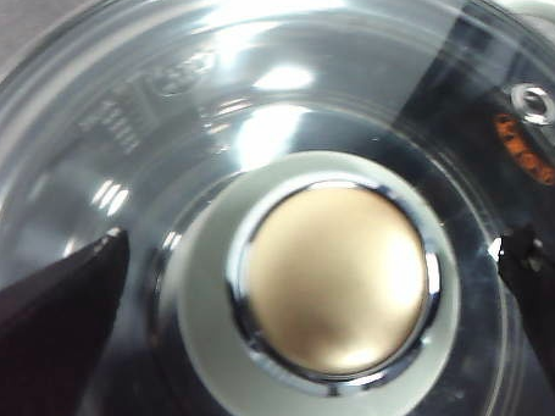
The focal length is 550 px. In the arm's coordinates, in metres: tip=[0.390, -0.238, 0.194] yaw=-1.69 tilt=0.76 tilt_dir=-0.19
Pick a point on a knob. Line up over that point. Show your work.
Knob: at (336, 283)
Spot straight below the gripper: (317, 245)
Offset right in the image ≈ 0.004 m
Offset up in the image ≈ -0.010 m
Image right, in the arm's axes = (cos(yaw), sin(yaw)) = (cos(-1.69), sin(-1.69)) = (-0.119, -0.993)
Image up, in the arm's axes = (-sin(yaw), cos(yaw)) = (0.993, -0.119)
Move = offset right * image right + offset up * image up = 0.004 * (-0.119, -0.993) + (-0.010) * (0.993, -0.119) = (-0.010, -0.003) m
Goal = tip + move = (0.390, -0.238) + (-0.010, -0.003) = (0.380, -0.241) m
Length of the move = sqrt((-0.010)^2 + (-0.003)^2) = 0.010 m
Lined up already (within 0.02 m)? 0.010 < 0.02, so yes
